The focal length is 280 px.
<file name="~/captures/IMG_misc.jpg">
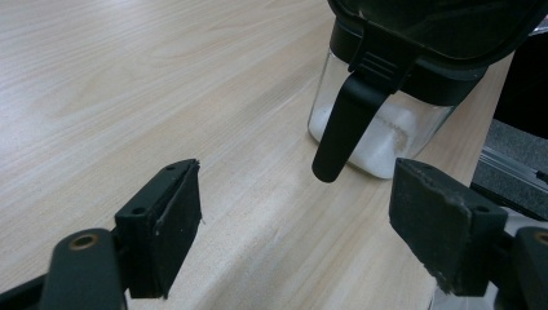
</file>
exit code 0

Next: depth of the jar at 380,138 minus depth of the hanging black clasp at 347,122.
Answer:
Approximately 1.4 inches
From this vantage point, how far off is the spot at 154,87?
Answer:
Approximately 8.5 inches
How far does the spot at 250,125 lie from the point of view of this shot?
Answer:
Approximately 8.0 inches
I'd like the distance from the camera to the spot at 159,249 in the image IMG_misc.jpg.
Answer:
Approximately 2.6 inches
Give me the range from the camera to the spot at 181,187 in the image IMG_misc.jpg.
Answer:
Approximately 3.1 inches
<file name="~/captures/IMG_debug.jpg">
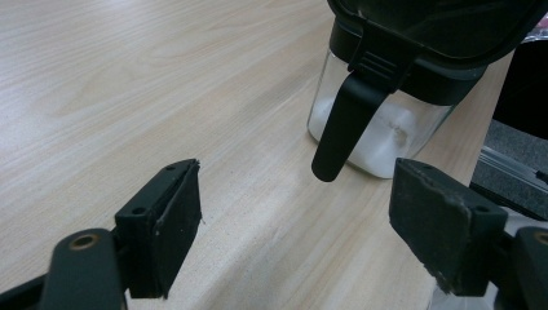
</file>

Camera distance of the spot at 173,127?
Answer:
Approximately 7.6 inches
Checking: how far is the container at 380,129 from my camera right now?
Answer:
Approximately 6.3 inches
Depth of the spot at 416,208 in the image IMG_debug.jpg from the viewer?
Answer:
Approximately 3.4 inches
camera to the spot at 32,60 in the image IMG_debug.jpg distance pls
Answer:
Approximately 8.6 inches
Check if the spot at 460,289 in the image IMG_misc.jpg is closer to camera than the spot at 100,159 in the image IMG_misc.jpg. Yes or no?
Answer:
Yes
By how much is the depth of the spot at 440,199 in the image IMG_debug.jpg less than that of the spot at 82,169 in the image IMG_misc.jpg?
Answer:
3.5 inches
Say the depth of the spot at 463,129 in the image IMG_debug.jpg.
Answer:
Approximately 9.0 inches
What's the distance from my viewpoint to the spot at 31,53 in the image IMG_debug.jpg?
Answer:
Approximately 8.8 inches
